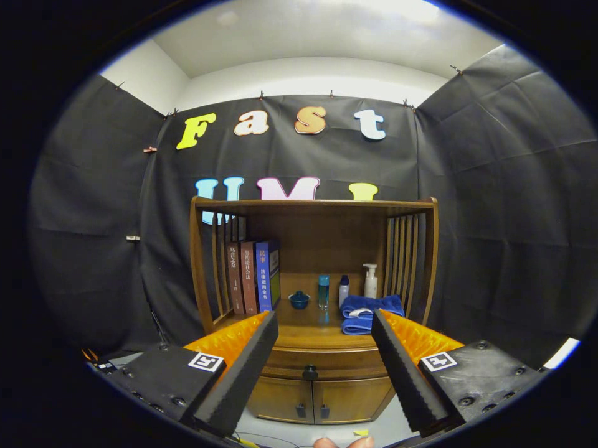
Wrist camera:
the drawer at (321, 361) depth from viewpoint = 0.376 m
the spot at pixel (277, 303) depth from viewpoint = 0.677 m
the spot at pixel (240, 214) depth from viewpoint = 0.663 m
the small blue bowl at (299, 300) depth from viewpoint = 0.632 m
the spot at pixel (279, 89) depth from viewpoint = 1.152 m
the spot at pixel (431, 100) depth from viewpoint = 0.891 m
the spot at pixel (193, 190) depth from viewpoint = 1.105 m
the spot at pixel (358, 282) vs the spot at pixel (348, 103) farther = the spot at pixel (348, 103)
